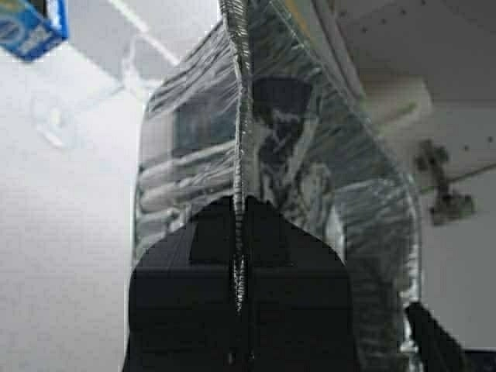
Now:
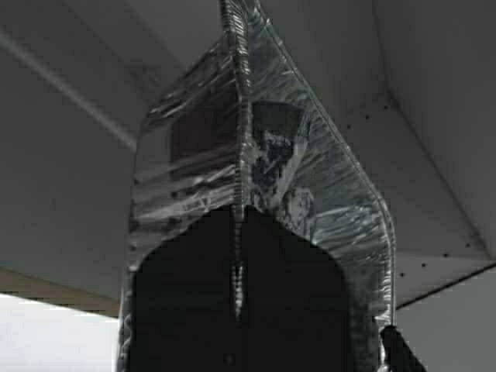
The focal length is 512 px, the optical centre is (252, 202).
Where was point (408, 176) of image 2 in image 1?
out of view
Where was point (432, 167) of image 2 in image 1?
out of view
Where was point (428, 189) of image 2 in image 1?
out of view
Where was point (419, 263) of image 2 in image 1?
out of view
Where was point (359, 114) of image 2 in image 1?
out of view
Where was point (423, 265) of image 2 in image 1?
out of view
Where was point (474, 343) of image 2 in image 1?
out of view
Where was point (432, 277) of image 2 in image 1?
out of view
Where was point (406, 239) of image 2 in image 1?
out of view
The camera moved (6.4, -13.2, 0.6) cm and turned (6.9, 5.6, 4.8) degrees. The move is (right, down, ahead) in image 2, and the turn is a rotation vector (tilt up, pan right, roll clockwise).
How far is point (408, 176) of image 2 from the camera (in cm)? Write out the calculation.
Same point in image 1: out of view, so can't triangulate
Estimated depth ≈ 81.0 cm
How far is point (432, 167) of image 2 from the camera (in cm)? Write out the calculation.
Same point in image 1: out of view, so can't triangulate
Estimated depth ≈ 80.1 cm
